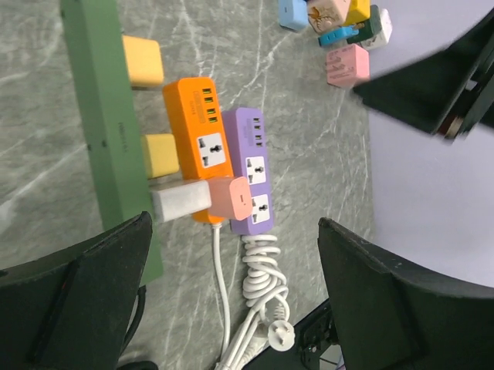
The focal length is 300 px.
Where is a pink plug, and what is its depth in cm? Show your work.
Pixel: (230, 192)
Opposite edges: (229, 177), (231, 219)
Apparent size = sqrt((231 - 229)^2 + (219 - 177)^2) = 42 px
True size: about 4.2 cm
Depth = focal length * true size / apparent size = 300 * 4.2 / 42 = 30.0 cm
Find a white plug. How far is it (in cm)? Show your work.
Pixel: (280, 331)
Opposite edges: (268, 335), (294, 335)
Apparent size = 294 - 268 = 26 px
True size: about 3.2 cm
Depth = focal length * true size / apparent size = 300 * 3.2 / 26 = 36.9 cm
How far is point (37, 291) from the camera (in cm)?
7.0
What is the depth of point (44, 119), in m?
0.24
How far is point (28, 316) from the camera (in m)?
0.07
